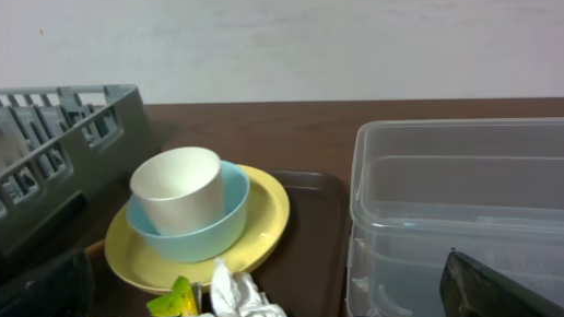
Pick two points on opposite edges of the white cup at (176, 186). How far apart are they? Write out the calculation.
Actual size ≈ 7.7 cm
Opposite edges: (173, 149), (181, 233)
Size in pixels = √((181 - 173)² + (233 - 149)²) = 84 px
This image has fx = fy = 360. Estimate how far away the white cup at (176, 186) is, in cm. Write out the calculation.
Depth = focal length × actual size / size in pixels = 360 × 7.7 / 84 = 33.0 cm
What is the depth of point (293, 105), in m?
0.608
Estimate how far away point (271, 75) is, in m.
0.610
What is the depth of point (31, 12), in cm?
68.1
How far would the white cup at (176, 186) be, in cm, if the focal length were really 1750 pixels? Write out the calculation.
Depth = focal length × actual size / size in pixels = 1750 × 7.7 / 84 = 160.4 cm
